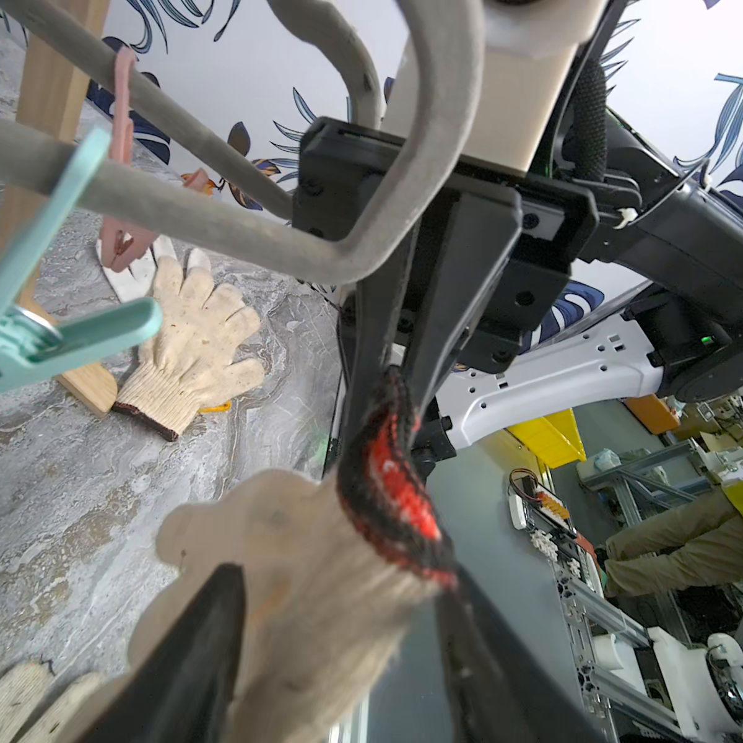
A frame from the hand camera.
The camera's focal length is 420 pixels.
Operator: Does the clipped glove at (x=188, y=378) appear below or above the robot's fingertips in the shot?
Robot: above
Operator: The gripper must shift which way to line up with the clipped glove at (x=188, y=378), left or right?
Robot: left
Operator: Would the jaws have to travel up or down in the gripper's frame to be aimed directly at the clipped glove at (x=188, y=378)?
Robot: down
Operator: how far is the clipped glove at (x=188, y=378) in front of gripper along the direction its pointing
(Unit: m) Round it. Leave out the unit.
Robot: 0.29
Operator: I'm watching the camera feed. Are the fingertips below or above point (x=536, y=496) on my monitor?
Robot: below
